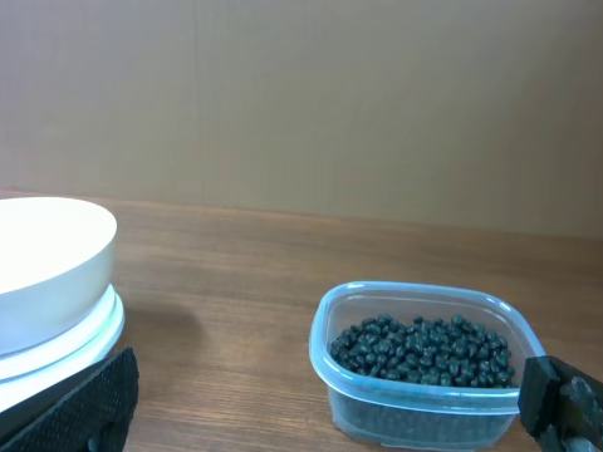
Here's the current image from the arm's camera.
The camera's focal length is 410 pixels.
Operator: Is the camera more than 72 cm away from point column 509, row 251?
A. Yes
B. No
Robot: B.
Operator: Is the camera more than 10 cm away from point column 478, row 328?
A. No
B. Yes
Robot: B.
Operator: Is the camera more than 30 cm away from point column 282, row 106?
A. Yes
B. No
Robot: A.
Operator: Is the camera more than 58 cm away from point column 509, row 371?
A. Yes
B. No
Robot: B.
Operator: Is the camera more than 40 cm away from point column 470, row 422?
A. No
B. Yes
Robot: A.
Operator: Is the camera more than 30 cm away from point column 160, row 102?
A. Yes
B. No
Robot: A.
